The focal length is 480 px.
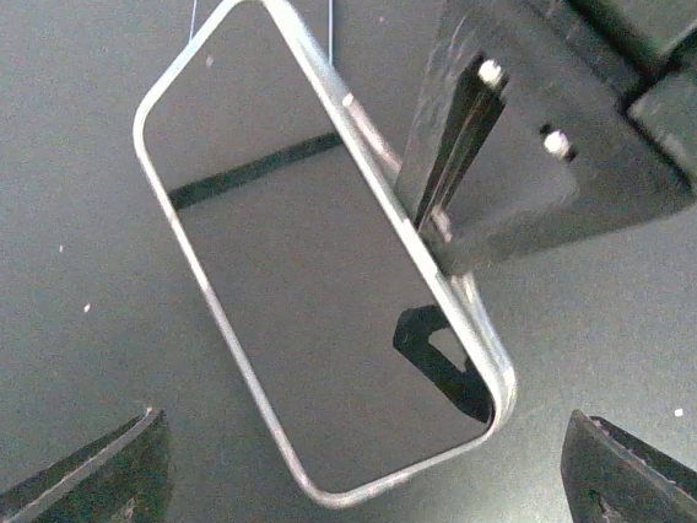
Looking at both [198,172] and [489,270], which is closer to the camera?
[198,172]

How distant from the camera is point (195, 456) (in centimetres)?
17.8

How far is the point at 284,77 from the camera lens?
0.471ft

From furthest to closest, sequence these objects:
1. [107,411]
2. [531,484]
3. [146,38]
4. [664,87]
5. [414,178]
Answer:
[146,38] > [107,411] > [531,484] > [414,178] > [664,87]

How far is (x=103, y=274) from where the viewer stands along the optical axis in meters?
0.209

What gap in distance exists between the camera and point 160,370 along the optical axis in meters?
0.191

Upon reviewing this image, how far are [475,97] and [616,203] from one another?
0.045 metres

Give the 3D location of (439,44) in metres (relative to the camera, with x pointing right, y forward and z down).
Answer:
(0.020, 0.107, -0.048)

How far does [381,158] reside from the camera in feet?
0.442

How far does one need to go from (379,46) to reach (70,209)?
16.7cm

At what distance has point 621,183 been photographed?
8.8 centimetres

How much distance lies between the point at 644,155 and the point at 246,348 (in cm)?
12.7

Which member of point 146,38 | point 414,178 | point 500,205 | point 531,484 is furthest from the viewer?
point 146,38

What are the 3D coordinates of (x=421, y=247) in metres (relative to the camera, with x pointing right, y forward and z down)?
(0.019, 0.128, -0.004)

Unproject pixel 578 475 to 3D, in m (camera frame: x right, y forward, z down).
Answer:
(0.043, 0.086, 0.040)

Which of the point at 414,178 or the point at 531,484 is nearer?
the point at 414,178

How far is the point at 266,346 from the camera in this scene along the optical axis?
159 millimetres

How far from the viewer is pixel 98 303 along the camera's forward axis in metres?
0.204

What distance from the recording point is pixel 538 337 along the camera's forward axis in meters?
0.185

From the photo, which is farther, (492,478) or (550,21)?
(492,478)

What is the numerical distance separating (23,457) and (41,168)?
0.130 meters

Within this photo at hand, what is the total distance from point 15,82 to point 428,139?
0.241 meters

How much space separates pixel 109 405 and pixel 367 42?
0.673ft
